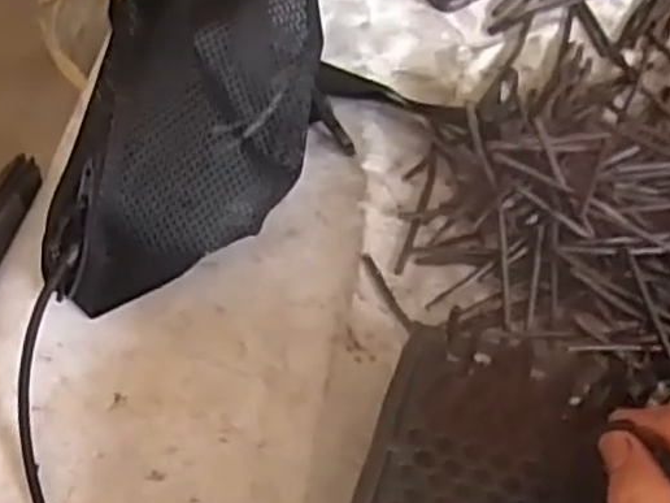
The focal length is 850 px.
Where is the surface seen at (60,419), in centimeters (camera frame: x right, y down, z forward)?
(-14.1, 8.6, 41.8)

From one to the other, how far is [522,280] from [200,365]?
0.591ft

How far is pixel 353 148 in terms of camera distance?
514mm

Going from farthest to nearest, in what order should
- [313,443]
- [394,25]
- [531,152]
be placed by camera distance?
[394,25] > [531,152] > [313,443]

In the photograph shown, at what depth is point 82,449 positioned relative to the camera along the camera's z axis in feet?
1.36

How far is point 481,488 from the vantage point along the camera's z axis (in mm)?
352

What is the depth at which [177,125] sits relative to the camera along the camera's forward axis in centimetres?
42.3

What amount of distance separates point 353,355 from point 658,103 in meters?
0.26

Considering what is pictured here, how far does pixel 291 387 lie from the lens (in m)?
0.44

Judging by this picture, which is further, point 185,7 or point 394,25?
point 394,25

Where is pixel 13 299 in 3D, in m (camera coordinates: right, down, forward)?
(-0.175, 0.026, 0.442)

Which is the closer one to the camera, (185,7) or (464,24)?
(185,7)

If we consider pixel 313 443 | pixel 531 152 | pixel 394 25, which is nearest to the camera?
pixel 313 443

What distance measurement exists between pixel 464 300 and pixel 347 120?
0.438 ft

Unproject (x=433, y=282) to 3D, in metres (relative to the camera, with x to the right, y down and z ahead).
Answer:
(0.052, 0.018, 0.486)

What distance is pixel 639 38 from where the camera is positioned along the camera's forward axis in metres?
0.58

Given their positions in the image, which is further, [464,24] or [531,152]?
[464,24]

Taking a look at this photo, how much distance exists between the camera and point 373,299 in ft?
1.55

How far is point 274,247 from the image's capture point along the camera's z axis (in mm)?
485

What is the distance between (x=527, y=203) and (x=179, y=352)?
0.21 metres

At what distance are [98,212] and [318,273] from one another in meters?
0.13

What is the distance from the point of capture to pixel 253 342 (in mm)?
449

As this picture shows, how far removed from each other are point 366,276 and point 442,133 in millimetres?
112
